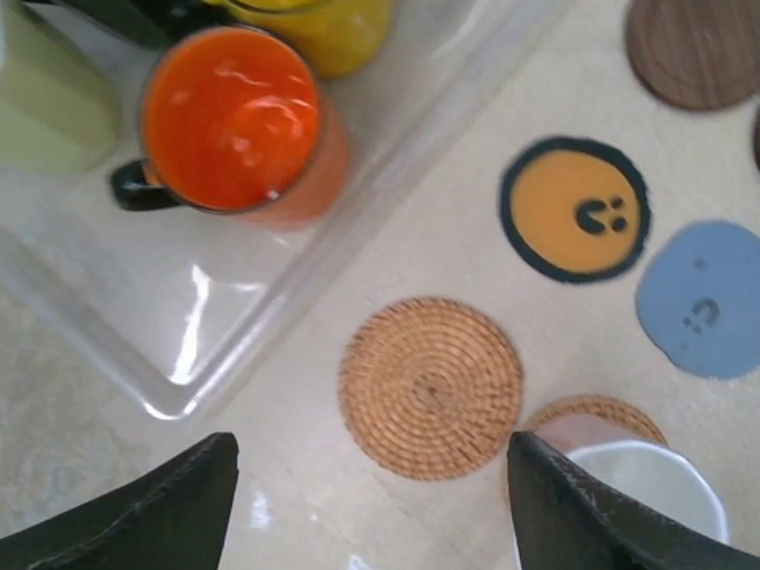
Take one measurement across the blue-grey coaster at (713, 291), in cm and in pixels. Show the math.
Actual size ≈ 8.5 cm
Opposite edges: (680, 366), (747, 231)
Size in pixels = √((747 − 680)² + (366 − 231)²) = 151 px
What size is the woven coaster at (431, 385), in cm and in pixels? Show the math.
Actual size ≈ 10.7 cm
Opposite edges: (339, 389), (520, 389)
Size in pixels = 520 − 339 = 181 px
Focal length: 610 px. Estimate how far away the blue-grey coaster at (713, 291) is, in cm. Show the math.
Depth = focal length × actual size / size in pixels = 610 × 8.5 / 151 = 34.3 cm
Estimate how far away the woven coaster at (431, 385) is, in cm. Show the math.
Depth = focal length × actual size / size in pixels = 610 × 10.7 / 181 = 36.1 cm
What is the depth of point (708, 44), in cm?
33.9
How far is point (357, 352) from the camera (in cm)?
36.5
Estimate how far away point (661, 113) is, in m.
0.347
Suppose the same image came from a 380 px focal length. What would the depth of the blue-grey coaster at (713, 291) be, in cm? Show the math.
Depth = focal length × actual size / size in pixels = 380 × 8.5 / 151 = 21.4 cm
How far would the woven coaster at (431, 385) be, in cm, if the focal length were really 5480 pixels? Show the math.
Depth = focal length × actual size / size in pixels = 5480 × 10.7 / 181 = 324.0 cm
